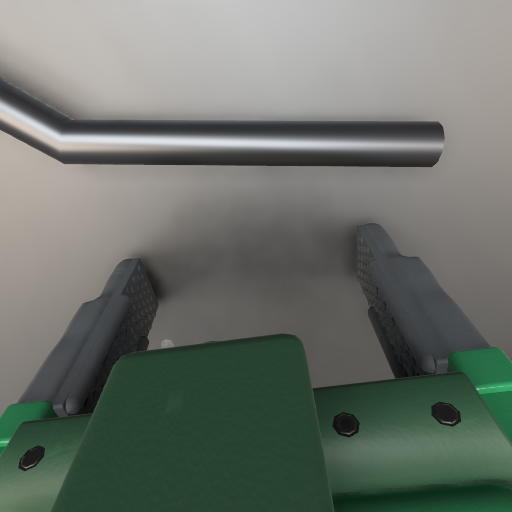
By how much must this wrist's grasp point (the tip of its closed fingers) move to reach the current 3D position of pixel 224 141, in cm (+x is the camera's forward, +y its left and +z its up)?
(-4.1, 0.8, 4.4)

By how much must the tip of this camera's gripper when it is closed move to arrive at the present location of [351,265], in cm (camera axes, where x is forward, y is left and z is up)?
(0.3, -4.7, 0.1)

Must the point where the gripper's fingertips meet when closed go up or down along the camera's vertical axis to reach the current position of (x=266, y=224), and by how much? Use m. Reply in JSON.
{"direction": "up", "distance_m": 0.019}

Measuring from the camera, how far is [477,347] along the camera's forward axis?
8.4 centimetres

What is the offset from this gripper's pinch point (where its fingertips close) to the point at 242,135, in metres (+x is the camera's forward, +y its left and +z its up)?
(-0.042, 0.002, 0.046)

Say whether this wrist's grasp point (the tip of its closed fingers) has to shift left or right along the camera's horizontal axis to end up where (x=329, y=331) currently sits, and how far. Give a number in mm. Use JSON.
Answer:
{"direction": "right", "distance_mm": 41}

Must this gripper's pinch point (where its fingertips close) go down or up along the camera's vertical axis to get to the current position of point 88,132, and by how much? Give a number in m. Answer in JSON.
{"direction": "up", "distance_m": 0.047}

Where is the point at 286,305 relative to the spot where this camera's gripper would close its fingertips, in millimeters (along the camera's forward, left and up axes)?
(15, -17, -19)

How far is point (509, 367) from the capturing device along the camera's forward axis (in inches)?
3.03

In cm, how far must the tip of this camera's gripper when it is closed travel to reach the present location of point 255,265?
0.3

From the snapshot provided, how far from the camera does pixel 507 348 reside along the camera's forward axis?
0.624 ft

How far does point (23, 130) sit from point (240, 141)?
71mm

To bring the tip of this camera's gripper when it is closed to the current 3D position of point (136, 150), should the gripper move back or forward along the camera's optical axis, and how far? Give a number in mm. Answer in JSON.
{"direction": "back", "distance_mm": 41}

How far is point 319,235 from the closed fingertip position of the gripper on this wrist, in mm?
34

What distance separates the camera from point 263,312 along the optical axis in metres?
0.17

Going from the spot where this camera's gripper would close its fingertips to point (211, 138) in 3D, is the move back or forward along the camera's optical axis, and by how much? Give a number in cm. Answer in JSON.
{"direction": "back", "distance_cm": 4.2}

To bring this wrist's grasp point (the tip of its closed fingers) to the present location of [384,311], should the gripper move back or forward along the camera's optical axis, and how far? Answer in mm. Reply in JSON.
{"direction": "back", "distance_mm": 36}

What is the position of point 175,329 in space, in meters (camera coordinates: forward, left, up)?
(0.180, 0.042, -0.038)
